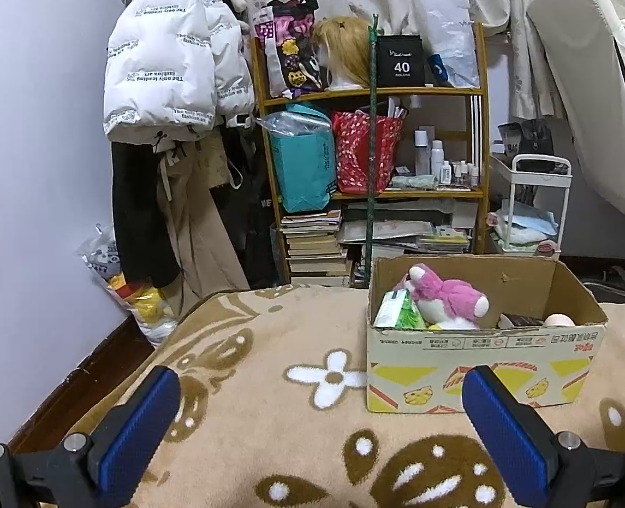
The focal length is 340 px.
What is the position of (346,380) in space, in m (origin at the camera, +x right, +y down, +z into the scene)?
(0.039, 0.143, 0.363)

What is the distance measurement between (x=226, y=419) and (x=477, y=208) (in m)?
1.014

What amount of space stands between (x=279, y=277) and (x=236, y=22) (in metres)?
0.899

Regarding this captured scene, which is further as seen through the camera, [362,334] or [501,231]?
[501,231]

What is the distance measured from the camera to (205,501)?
9.14 inches

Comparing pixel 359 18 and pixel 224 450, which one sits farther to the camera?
pixel 359 18

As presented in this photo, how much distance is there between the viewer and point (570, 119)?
0.812 meters

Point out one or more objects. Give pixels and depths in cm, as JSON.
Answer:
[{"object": "beige patterned blanket", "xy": [272, 407], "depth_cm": 33.5}, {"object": "pink plush toy", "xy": [447, 295], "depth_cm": 31.4}, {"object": "cardboard box", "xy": [487, 347], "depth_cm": 25.3}, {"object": "green packet", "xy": [395, 312], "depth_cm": 28.1}, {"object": "wooden shelf", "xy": [416, 195], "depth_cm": 100.4}]

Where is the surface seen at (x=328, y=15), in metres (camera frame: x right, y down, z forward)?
(0.049, -0.844, 0.974)

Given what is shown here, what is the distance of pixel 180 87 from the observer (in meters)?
0.676

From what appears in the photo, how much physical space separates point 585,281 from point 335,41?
4.050 feet

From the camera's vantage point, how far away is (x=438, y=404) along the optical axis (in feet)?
0.960

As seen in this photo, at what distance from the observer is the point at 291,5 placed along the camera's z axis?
0.801 meters

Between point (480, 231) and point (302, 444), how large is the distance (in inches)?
37.39

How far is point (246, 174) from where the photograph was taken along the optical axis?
118.7cm

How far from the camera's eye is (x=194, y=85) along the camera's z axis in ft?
2.284

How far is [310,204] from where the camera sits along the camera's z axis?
3.456ft

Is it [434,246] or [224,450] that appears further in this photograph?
[434,246]
